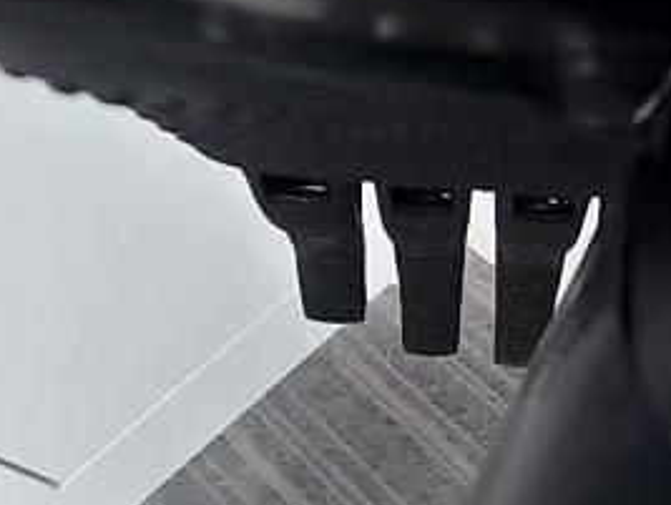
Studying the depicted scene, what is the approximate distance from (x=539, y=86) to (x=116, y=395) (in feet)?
2.087

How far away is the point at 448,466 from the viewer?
2.301 ft

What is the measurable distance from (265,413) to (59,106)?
386 mm

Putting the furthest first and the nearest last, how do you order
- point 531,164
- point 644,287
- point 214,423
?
point 214,423
point 531,164
point 644,287

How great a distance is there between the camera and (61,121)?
1.596 feet

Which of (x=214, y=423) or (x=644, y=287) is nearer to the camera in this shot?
(x=644, y=287)

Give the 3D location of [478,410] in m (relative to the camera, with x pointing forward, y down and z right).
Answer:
(0.719, 0.151, 0.132)

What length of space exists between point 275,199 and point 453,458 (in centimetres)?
63.2

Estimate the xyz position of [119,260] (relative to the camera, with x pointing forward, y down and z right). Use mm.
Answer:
(570, 8, -138)

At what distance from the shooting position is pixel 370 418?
0.746 meters

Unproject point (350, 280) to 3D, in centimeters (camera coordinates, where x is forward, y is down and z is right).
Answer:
(14.2, 0.5, 0.3)

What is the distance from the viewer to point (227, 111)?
0.251 ft

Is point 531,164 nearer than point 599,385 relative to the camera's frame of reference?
No

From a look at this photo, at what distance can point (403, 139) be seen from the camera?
7.9cm

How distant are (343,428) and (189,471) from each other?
14.9 centimetres

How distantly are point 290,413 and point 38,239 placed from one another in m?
0.322

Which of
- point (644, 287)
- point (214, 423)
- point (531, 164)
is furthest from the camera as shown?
point (214, 423)

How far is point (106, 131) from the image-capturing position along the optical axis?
507 millimetres

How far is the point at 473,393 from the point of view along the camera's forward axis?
0.730m

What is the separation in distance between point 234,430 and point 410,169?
0.724 metres

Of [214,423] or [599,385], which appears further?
[214,423]

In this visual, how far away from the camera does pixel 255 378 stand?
0.761m

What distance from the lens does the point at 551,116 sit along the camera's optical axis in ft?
0.198
